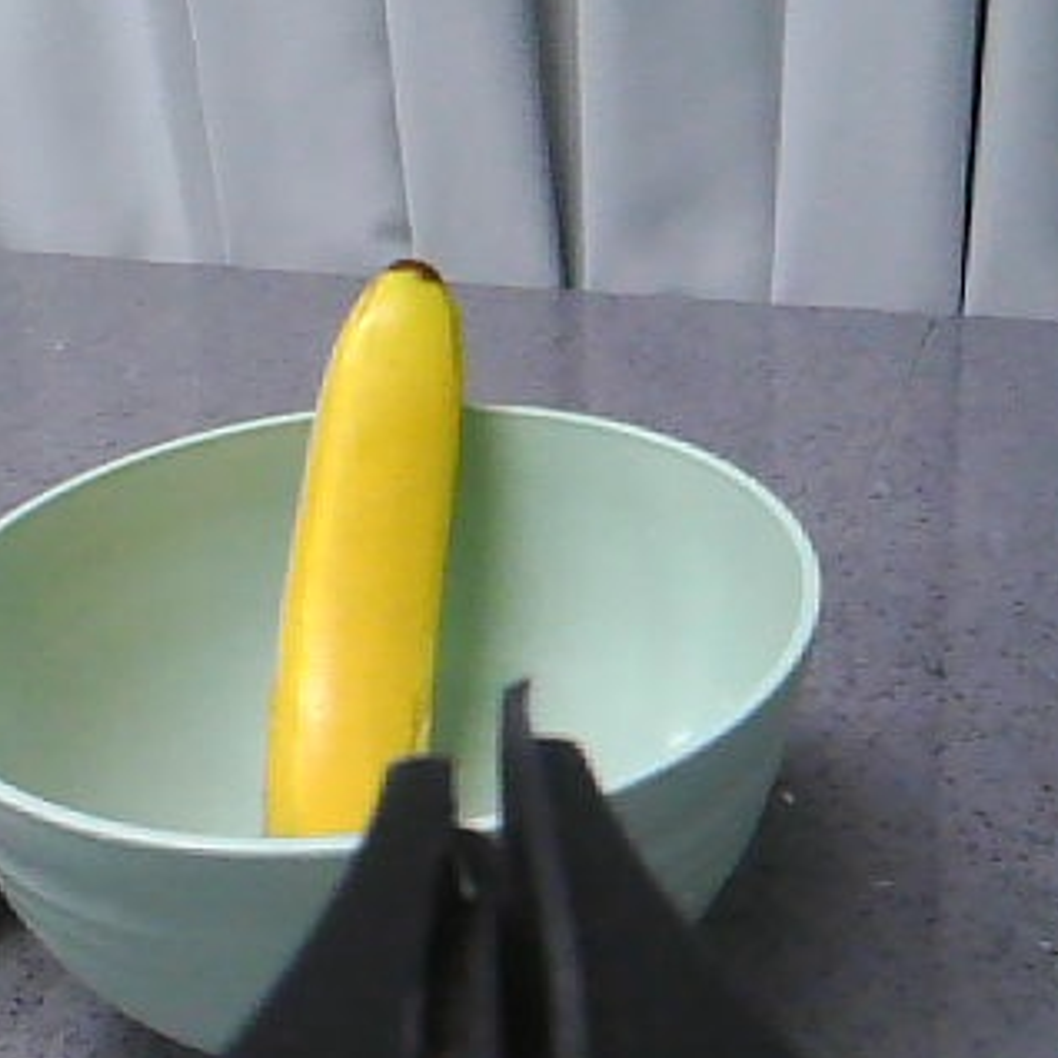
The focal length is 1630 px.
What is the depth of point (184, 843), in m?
0.277
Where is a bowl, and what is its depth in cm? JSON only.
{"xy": [94, 640], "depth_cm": 42.0}
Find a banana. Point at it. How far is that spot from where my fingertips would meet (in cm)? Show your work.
Where the fingertips would meet: pixel (501, 876), depth ≈ 11.7 cm
Banana: pixel (384, 450), depth ≈ 41.4 cm
Forward = object depth - fingertip depth = 41.4 - 11.7 = 29.7 cm
Right of the fingertips ≈ -2.2 cm
Down from the fingertips ≈ -2.6 cm
Straight-line distance = sqrt(forward^2 + right^2 + down^2) = sqrt(29.7^2 + (-2.2)^2 + (-2.6)^2) = 29.9 cm
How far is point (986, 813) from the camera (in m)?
0.429
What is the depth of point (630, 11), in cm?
78.6
